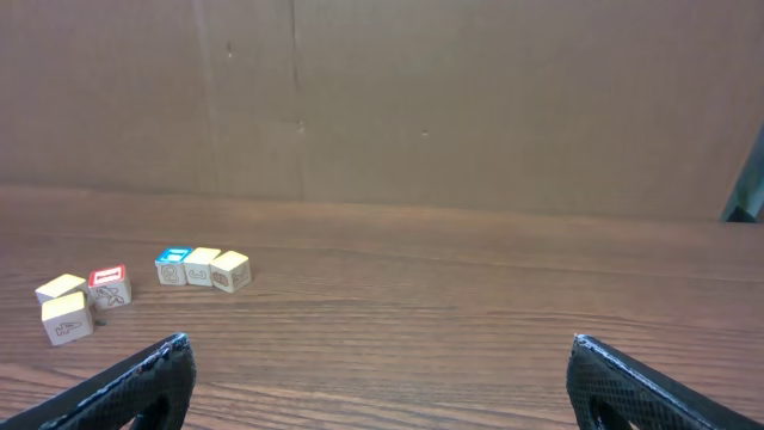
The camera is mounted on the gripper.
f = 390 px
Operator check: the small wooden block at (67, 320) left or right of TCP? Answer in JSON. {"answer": "left"}
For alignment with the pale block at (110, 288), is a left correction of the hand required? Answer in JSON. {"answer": true}
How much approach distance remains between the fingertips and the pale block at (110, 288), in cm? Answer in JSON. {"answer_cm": 24.3}
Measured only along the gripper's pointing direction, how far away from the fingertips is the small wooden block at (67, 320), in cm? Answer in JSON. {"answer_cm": 19.6}
